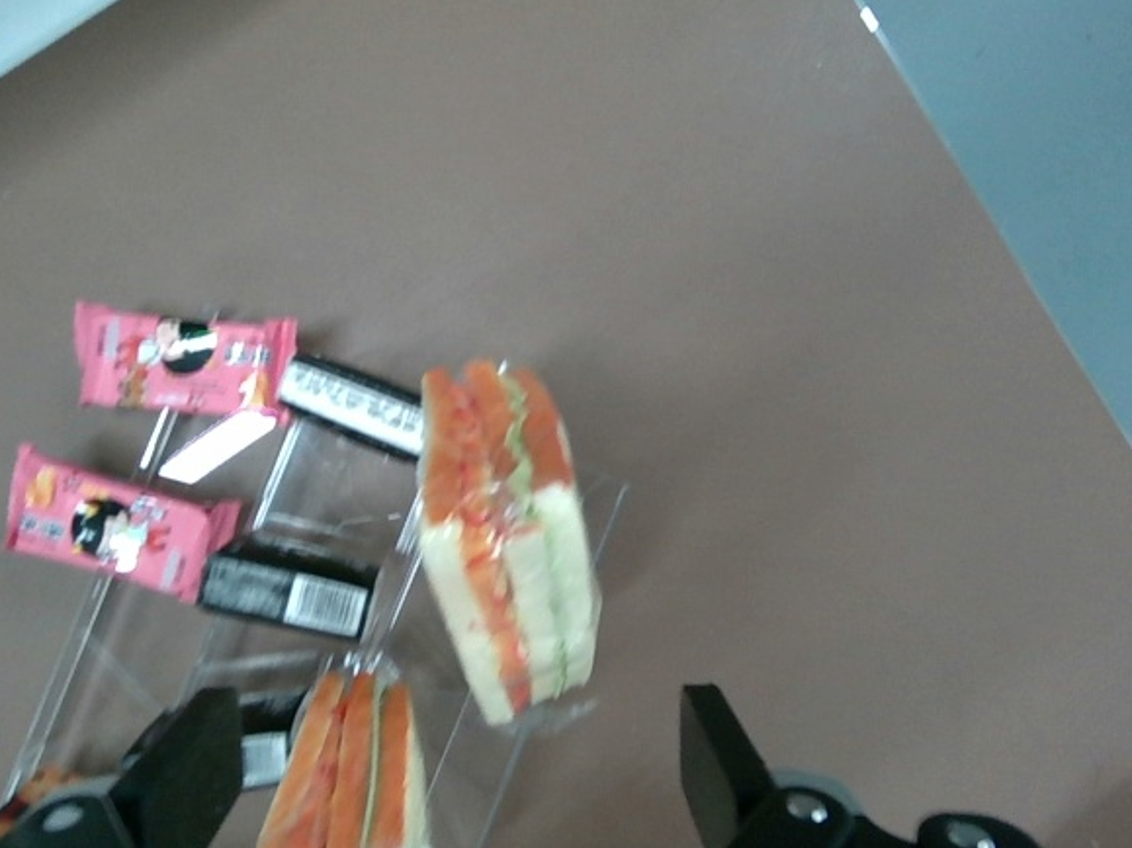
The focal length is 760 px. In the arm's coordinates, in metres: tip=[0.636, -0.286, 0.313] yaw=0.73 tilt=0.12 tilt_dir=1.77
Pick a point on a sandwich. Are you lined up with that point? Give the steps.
Sandwich: at (503, 542)
Spot straight below the gripper: (469, 595)
Gap right in the picture ≈ 0.010 m
Gap up in the picture ≈ 0.019 m
Picture right, in the arm's axes = (cos(yaw), sin(yaw)) = (cos(0.73), sin(0.73)) = (0.745, 0.667)
Picture up, in the arm's axes = (-sin(yaw), cos(yaw)) = (-0.667, 0.745)
Move = gap right × picture right + gap up × picture up = 0.010 × (0.745, 0.667) + 0.019 × (-0.667, 0.745) = (-0.005, 0.021) m
Target = tip + move = (0.636, -0.286) + (-0.005, 0.021) = (0.631, -0.265) m
Length of the move = √((-0.005)² + 0.021²) = 0.022 m
Lined up (within 0.02 m)? 0.022 ≥ 0.02, so no
